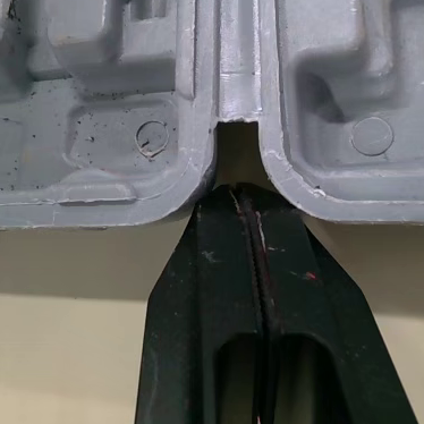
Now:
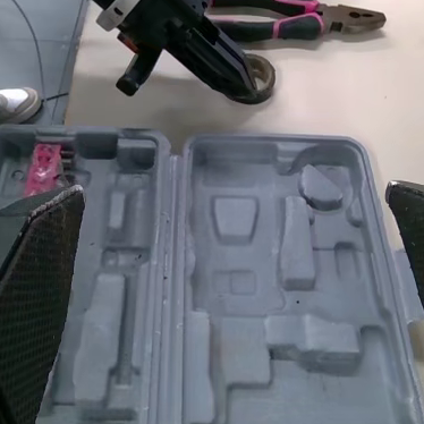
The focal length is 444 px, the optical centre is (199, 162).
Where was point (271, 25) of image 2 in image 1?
out of view
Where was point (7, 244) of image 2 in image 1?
on the gripper
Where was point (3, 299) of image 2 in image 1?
on the gripper
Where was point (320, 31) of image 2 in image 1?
out of view
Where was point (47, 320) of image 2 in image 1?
on the gripper
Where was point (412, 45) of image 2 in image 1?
out of view
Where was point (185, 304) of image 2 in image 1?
out of view
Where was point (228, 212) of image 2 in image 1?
out of view
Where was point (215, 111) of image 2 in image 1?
out of view
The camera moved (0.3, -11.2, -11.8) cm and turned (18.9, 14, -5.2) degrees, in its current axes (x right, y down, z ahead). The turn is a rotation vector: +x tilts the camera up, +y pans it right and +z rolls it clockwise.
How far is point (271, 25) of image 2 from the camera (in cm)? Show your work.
Match in image 1: out of view, so can't triangulate
Depth ≈ 35.9 cm
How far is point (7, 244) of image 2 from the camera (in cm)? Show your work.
Match in image 1: it moves with the camera, so can't triangulate
Depth ≈ 6.8 cm
